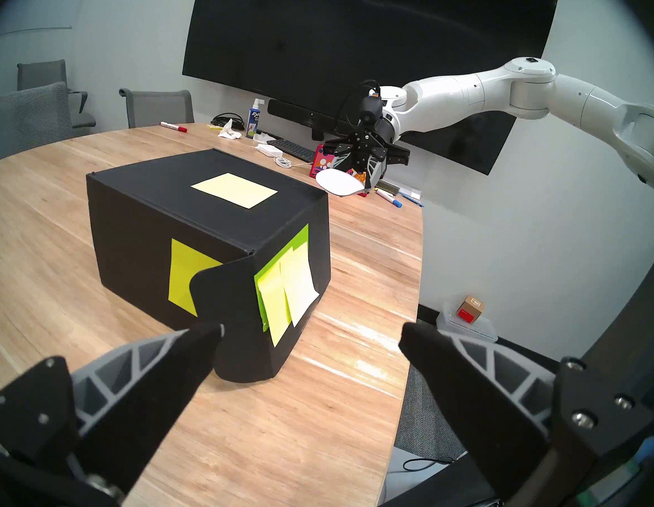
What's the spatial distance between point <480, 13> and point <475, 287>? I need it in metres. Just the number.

1.36

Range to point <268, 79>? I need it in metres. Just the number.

1.23

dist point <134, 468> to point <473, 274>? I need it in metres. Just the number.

1.71

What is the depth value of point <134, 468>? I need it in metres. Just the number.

0.05

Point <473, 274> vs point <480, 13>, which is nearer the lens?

point <480, 13>

